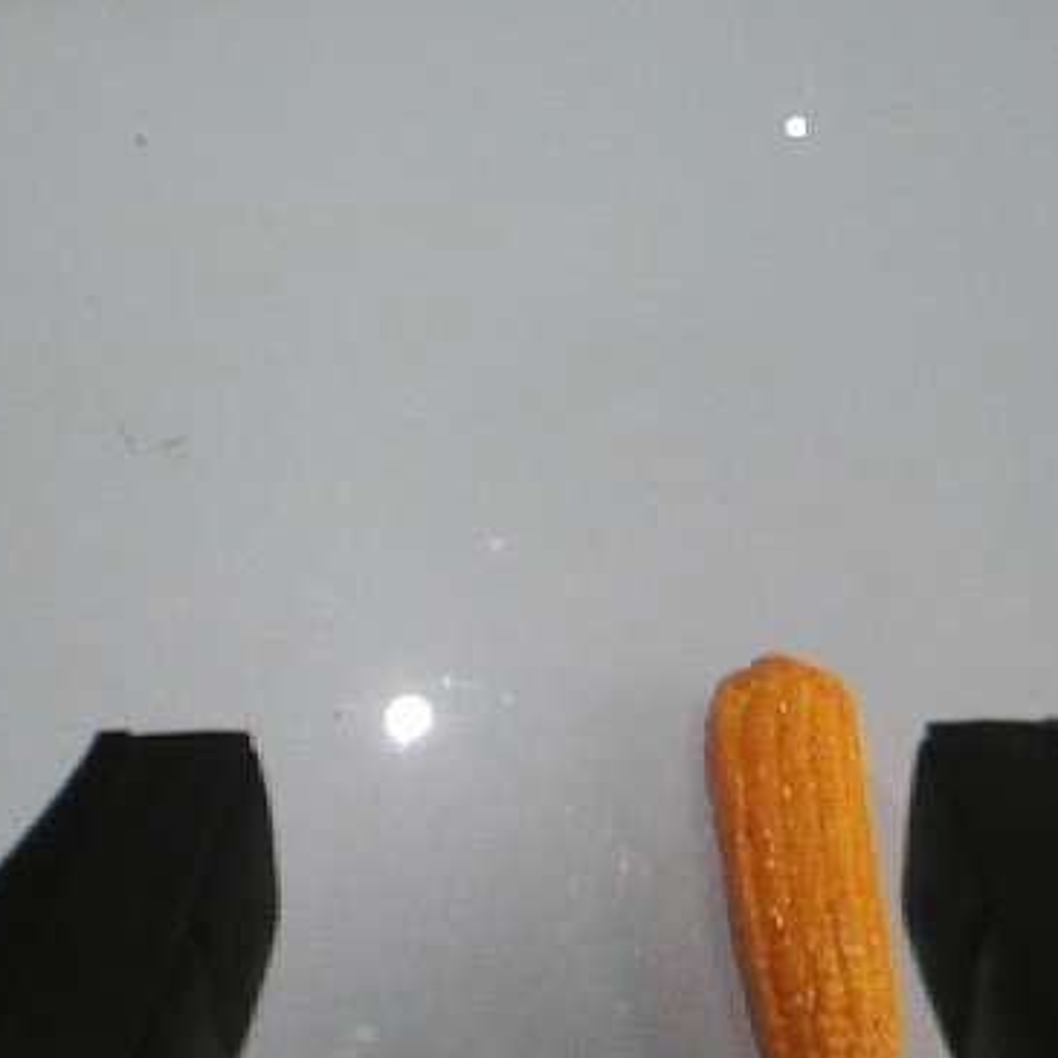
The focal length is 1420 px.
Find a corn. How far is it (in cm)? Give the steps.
Pixel: (804, 894)
Edge pixels: (727, 917), (879, 894)
Apparent size = √((879 − 727)² + (917 − 894)²) = 154 px
True size ≈ 4.1 cm
Depth = focal length × true size / apparent size = 1420 × 4.1 / 154 = 37.8 cm
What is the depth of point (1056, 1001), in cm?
8.6
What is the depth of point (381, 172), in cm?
68.4
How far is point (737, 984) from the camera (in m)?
0.411
